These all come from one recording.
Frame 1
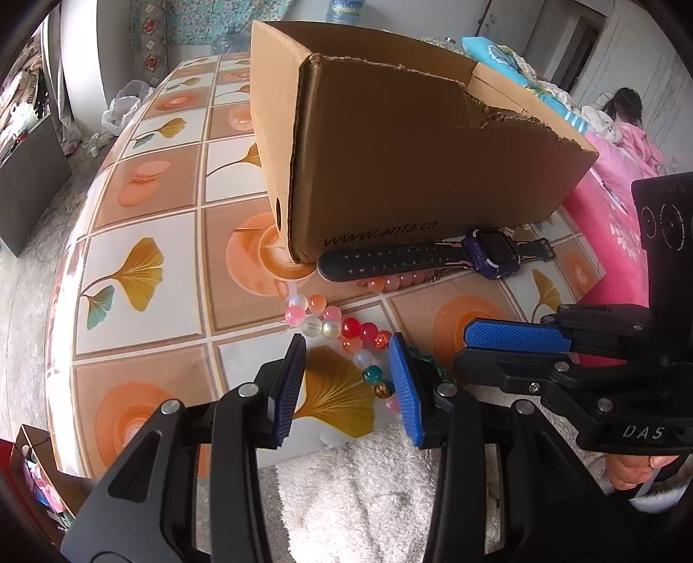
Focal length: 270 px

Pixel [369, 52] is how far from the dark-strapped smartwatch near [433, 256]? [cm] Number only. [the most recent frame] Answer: 26.7
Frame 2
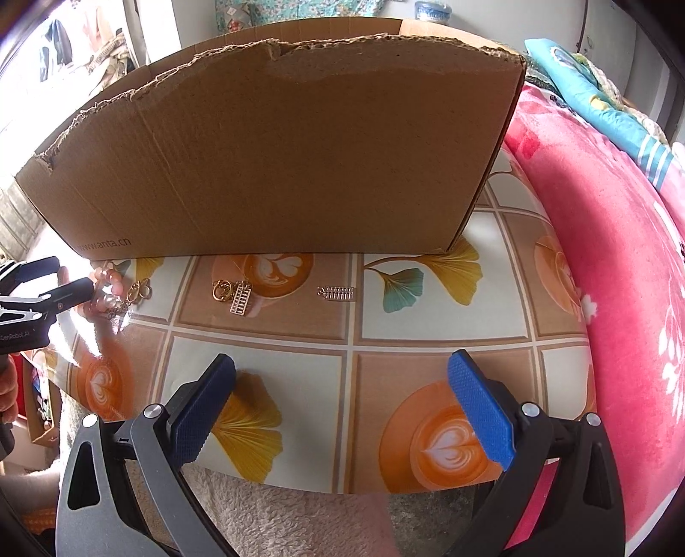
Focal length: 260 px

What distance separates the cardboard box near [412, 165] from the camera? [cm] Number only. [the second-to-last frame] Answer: 11.2
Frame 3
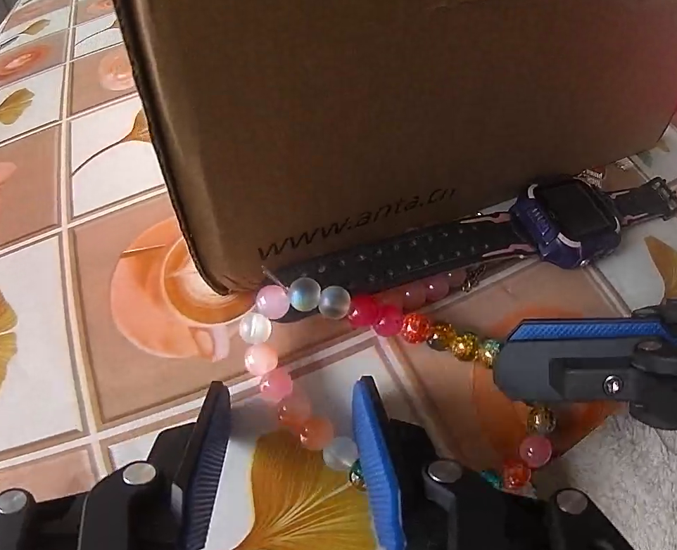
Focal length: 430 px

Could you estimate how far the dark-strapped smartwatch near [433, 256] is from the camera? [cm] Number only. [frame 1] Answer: 16.6
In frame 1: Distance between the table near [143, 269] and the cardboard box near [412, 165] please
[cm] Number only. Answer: 16.6
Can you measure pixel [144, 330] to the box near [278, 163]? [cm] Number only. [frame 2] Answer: 12.5
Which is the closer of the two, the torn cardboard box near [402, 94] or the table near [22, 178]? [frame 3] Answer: torn cardboard box
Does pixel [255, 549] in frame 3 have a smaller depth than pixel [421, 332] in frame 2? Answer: yes
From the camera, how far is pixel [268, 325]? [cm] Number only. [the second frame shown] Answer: 13.1
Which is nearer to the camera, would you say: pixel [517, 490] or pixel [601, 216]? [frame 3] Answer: pixel [517, 490]
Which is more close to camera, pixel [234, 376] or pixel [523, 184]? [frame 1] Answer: pixel [234, 376]
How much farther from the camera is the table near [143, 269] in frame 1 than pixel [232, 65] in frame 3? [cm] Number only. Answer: 5.1
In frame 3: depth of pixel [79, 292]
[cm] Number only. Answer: 14.6
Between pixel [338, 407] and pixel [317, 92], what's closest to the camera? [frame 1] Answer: pixel [317, 92]
